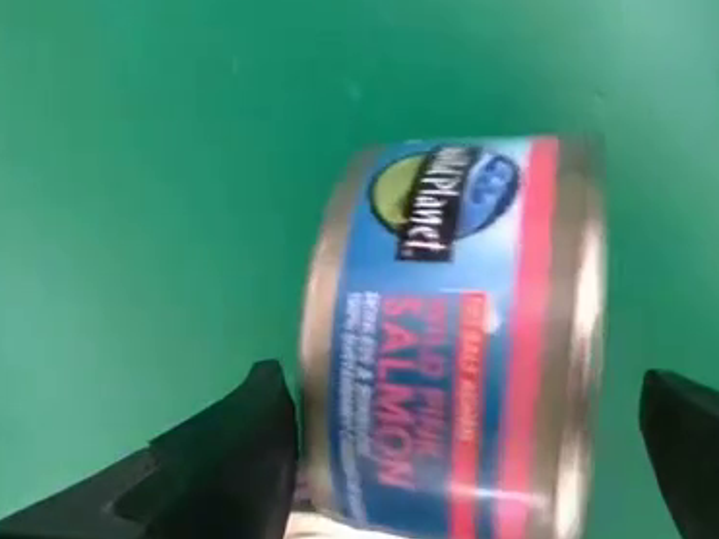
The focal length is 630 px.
Prompt: The salmon tin located at 458,351 is how far from the camera, in cm?
Response: 8.3 cm.

Prompt: The spot at 239,192 is less than 40 cm from camera, true?
Response: Yes.

Prompt: Say the depth of the spot at 502,344. In cm, please.
Response: 8.1 cm.

Prompt: I wonder if the spot at 97,297 is further away from the camera than the spot at 307,415.
Response: Yes.

Prompt: Tell me how far into the scene the spot at 159,398 sits, measured from the camera. In cm, please.
Response: 19.3 cm.

Prompt: How far off is the spot at 502,344 from the salmon tin located at 458,351, in cm?
Response: 0.6 cm.

